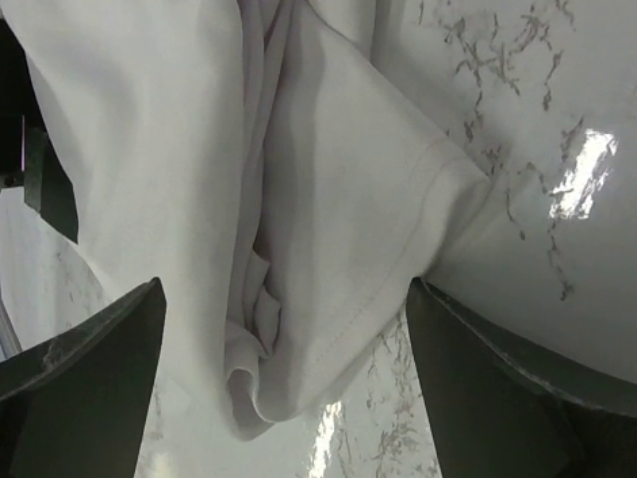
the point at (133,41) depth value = 18.7 cm
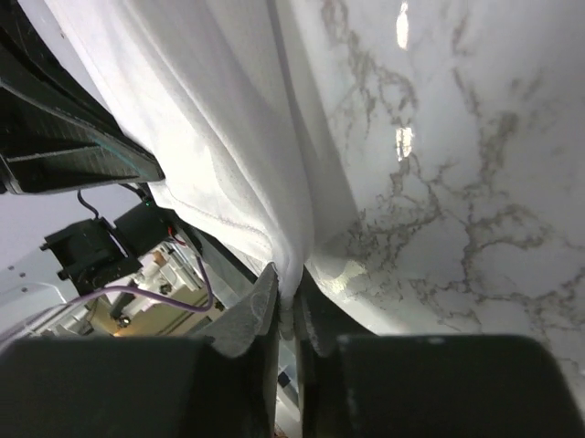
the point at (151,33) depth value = 9.3 cm
